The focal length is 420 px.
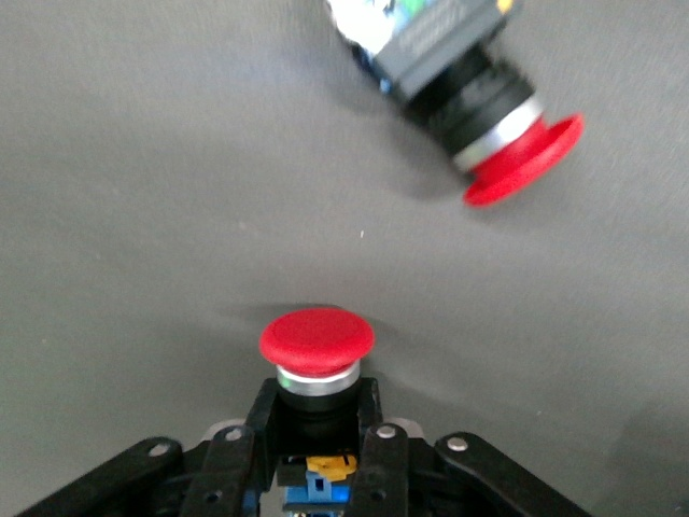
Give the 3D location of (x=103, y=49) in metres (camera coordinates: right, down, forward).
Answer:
(-0.082, -0.072, 0.139)

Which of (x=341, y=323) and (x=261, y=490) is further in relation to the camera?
(x=341, y=323)

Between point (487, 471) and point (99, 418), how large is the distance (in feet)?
0.550

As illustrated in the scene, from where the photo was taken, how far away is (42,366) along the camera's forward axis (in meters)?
0.178

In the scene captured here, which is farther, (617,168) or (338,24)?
(617,168)

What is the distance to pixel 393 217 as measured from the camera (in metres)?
0.149

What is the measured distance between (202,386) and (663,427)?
0.189 meters

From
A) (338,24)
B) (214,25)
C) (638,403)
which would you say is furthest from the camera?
(638,403)

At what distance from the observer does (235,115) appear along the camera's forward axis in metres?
0.143

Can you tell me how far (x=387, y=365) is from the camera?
0.166 metres

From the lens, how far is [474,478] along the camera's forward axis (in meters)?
0.097

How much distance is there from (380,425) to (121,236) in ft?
0.387

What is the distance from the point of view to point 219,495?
0.284 ft

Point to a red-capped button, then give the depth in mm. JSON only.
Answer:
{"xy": [315, 345], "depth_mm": 135}

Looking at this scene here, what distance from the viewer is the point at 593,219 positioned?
145mm

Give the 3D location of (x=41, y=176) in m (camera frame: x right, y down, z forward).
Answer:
(-0.114, -0.032, 0.154)

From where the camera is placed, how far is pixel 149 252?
15.9 centimetres

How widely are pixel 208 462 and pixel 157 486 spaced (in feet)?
0.050
